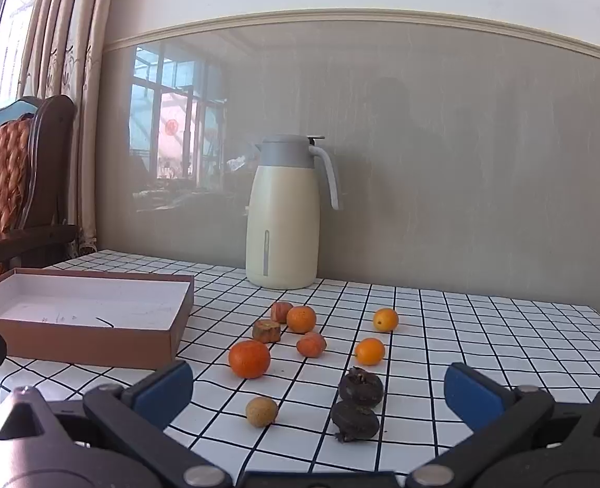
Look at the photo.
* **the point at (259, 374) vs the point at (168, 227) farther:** The point at (168, 227).
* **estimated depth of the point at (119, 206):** 92.2 centimeters.
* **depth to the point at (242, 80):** 79.3 centimeters.
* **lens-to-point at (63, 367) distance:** 35.2 centimeters.
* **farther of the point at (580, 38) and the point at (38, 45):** The point at (38, 45).
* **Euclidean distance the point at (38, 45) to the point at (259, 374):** 112.0 centimeters.
